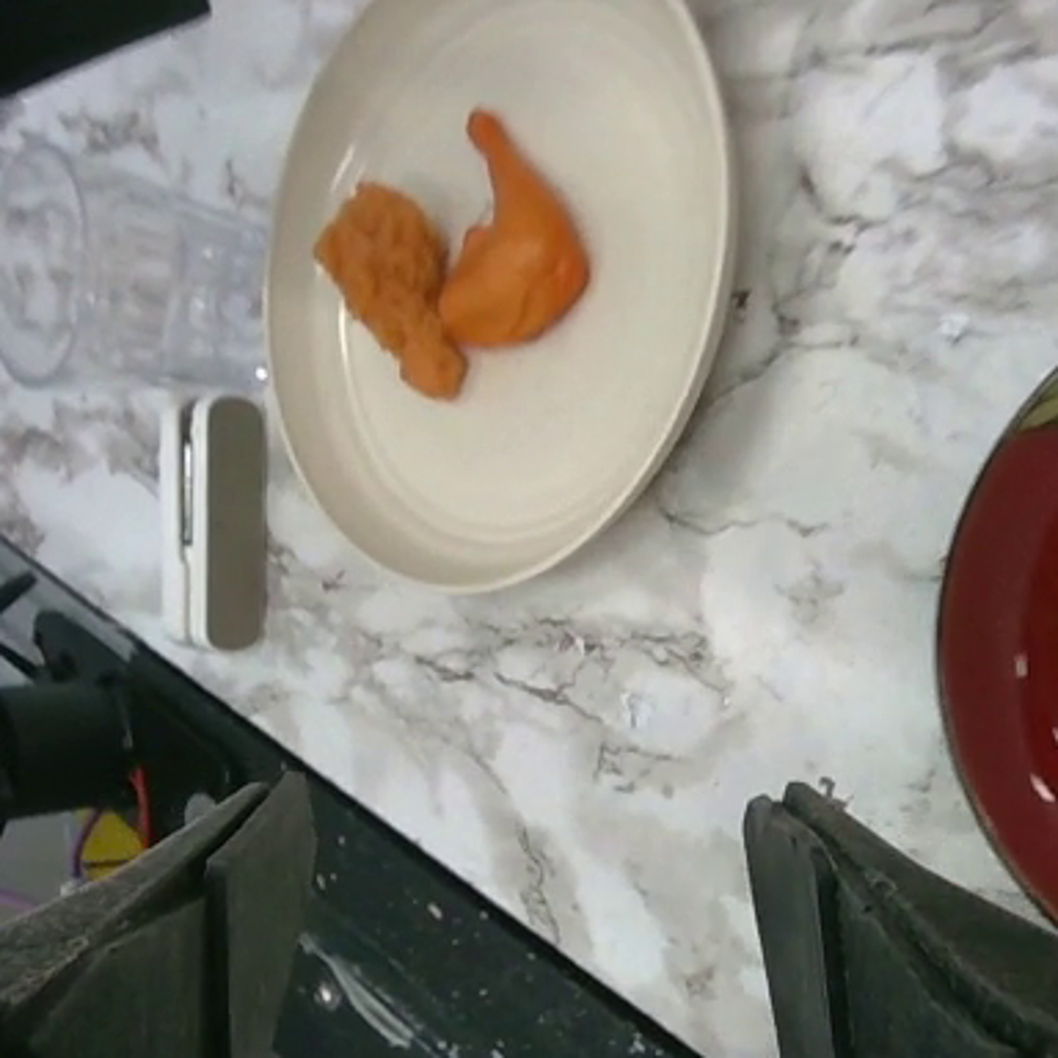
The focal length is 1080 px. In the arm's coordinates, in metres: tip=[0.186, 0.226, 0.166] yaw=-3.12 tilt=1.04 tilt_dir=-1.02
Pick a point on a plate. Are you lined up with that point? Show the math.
Plate: pixel (472, 494)
Where the gripper would land if it went straight down: (933, 736)
Gap right in the picture ≈ -0.168 m
Gap up in the picture ≈ 0.074 m
Picture right, in the arm's axes = (cos(yaw), sin(yaw)) = (cos(-3.12), sin(-3.12)) = (-1.000, -0.022)
Picture up, in the arm's axes = (-sin(yaw), cos(yaw)) = (0.022, -1.000)
Move = gap right × picture right + gap up × picture up = -0.168 × (-1.000, -0.022) + 0.074 × (0.022, -1.000) = (0.170, -0.070) m
Target = tip + move = (0.186, 0.226) + (0.170, -0.070) = (0.356, 0.156) m
Length of the move = √(0.170² + (-0.070)²) = 0.184 m
Lined up (within 0.02 m)? 0.184 ≥ 0.02, so no
